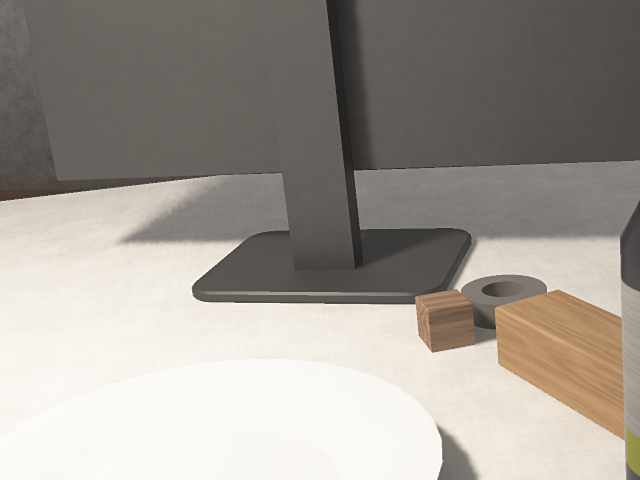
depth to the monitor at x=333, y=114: 31.6 inches
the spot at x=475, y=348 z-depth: 27.0 inches
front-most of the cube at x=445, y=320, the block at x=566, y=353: the block
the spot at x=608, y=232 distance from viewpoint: 35.1 inches
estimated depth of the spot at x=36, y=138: 190.9 inches
